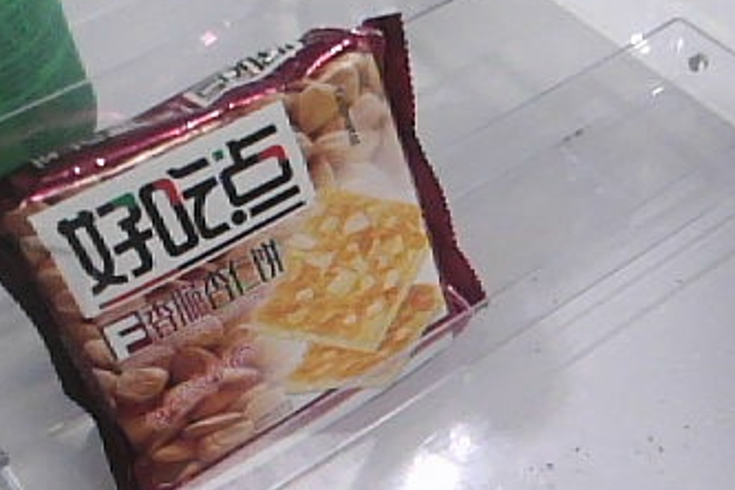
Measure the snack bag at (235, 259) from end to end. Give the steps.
Real span ≈ 13.4 cm
Edge pixels: (51, 352), (426, 164)
Span in the image = √((426 − 51)² + (352 − 164)²) = 419 px
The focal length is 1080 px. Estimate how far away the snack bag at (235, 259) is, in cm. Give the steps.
Distance from the camera = focal length × real span ÷ span in the image = 1080 × 13.4 ÷ 419 = 34.5 cm
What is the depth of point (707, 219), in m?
0.462
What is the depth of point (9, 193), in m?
0.300
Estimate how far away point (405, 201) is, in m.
0.364
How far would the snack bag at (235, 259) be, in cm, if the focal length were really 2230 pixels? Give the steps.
Distance from the camera = focal length × real span ÷ span in the image = 2230 × 13.4 ÷ 419 = 71.3 cm
